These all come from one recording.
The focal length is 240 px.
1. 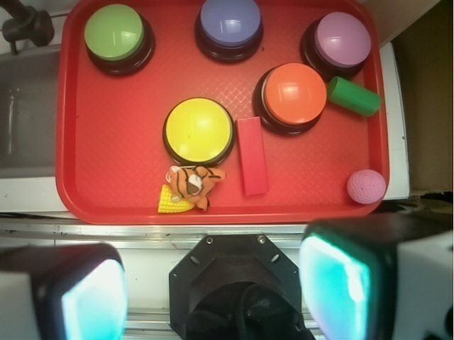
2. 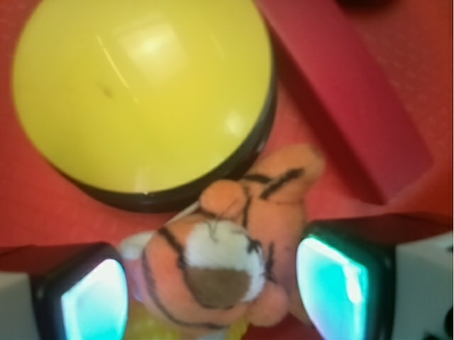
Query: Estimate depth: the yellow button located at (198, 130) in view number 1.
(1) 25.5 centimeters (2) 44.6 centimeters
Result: (1)
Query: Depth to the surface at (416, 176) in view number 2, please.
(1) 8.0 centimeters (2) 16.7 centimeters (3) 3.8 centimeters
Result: (1)
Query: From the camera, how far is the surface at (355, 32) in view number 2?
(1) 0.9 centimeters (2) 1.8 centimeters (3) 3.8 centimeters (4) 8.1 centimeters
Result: (4)
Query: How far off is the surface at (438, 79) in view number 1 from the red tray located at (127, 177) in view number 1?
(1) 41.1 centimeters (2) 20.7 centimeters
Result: (1)
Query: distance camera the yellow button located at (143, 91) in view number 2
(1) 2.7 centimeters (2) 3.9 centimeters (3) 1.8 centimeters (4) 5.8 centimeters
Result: (4)
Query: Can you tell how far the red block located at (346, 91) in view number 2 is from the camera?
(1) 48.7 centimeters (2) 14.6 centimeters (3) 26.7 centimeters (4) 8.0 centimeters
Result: (4)
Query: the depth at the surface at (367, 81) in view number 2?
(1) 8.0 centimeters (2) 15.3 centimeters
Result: (1)
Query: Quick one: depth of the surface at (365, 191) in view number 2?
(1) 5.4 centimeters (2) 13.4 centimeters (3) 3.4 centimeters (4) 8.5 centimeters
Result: (4)
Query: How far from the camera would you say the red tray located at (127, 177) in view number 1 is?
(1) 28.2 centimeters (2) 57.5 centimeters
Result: (1)
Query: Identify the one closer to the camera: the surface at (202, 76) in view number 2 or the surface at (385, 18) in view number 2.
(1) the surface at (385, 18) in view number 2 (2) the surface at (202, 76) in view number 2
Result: (2)
